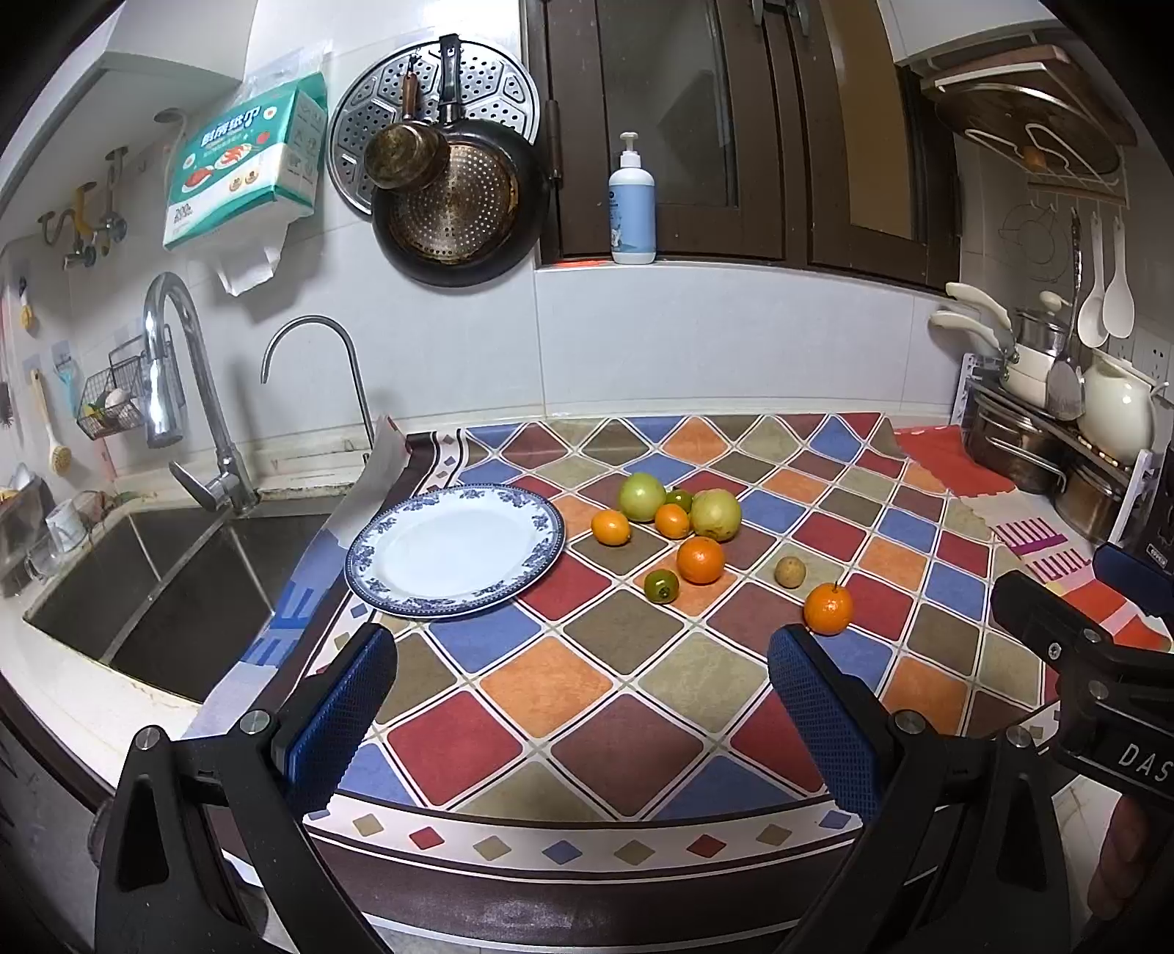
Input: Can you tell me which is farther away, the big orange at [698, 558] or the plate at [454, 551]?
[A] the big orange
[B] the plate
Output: B
